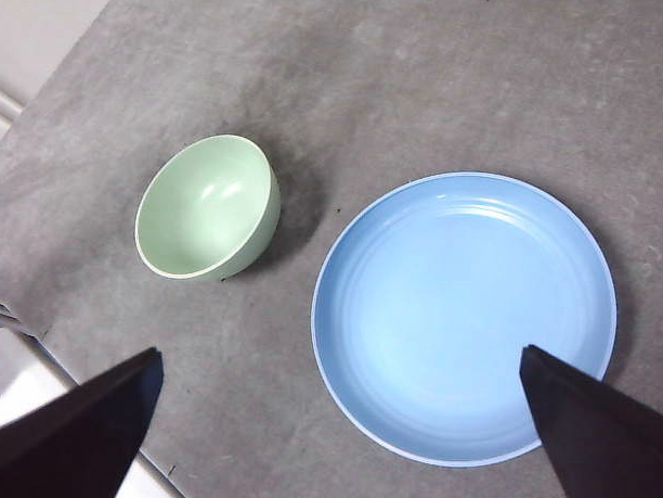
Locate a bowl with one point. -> [208, 206]
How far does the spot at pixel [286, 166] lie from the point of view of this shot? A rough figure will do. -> 0.47 meters
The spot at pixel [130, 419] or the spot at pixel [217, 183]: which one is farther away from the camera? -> The spot at pixel [217, 183]
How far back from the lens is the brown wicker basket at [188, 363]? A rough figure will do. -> Not in the image
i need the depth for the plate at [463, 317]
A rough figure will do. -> 0.34 meters
